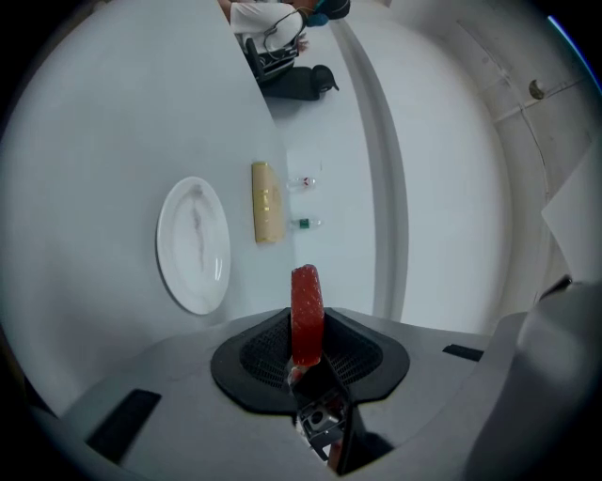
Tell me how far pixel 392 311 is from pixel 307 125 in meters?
1.51

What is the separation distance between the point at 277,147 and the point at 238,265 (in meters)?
0.64

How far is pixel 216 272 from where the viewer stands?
185mm

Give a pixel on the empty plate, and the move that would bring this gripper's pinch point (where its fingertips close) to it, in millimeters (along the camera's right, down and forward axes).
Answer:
(193,244), offset (-145, -47, 41)

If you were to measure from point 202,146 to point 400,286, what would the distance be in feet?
3.80

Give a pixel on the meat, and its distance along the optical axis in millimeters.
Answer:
(305, 310), 86 millimeters

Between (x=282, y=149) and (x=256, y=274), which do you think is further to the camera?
(x=282, y=149)

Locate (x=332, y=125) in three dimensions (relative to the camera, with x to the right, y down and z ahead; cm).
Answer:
(20.1, -80.3, 83.3)

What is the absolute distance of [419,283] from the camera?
77.5 cm

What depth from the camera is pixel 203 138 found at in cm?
16.4

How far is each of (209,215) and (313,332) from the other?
19.6 centimetres

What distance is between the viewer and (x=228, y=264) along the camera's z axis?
0.21 metres

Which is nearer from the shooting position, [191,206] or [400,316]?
[191,206]

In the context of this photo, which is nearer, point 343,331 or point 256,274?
point 343,331

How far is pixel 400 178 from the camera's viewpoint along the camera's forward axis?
74.8cm

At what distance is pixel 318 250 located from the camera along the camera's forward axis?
93.7 centimetres

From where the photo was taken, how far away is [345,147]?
33.39 inches

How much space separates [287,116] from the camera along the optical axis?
2.763ft

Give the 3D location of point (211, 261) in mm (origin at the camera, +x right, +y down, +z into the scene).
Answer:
(-130, 31, 178)
